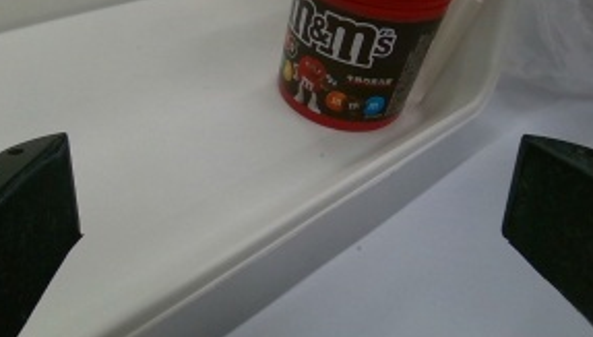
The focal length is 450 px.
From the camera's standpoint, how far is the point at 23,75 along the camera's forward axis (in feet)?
0.67

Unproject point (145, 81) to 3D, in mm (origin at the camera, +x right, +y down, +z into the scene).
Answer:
(-76, -44, 216)

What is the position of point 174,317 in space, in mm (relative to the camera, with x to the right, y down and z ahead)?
(-39, 48, 142)

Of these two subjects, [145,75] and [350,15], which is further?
[145,75]

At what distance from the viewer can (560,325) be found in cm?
16.8

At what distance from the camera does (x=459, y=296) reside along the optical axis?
0.552 feet

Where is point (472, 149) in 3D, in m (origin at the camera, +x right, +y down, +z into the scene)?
(0.082, -0.009, 0.223)

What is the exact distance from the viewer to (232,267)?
0.13 meters

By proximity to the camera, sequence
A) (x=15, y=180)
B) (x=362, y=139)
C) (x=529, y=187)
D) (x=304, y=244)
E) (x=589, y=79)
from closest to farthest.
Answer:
(x=15, y=180)
(x=529, y=187)
(x=304, y=244)
(x=362, y=139)
(x=589, y=79)

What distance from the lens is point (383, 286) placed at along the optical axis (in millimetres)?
166

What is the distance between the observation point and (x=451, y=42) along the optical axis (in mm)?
216

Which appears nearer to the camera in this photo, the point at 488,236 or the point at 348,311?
the point at 348,311

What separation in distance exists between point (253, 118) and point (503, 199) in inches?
4.53

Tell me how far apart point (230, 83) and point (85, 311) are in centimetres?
13.0

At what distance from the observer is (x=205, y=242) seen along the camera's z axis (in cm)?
16.2

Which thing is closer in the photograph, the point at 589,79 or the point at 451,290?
the point at 451,290

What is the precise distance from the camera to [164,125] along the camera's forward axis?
19.9cm

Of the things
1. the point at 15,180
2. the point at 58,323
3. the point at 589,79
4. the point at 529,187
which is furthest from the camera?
the point at 589,79

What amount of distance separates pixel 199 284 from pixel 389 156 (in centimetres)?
8.2

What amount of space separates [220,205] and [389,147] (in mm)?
85

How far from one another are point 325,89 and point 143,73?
0.09 metres

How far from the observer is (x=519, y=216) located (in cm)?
9.5
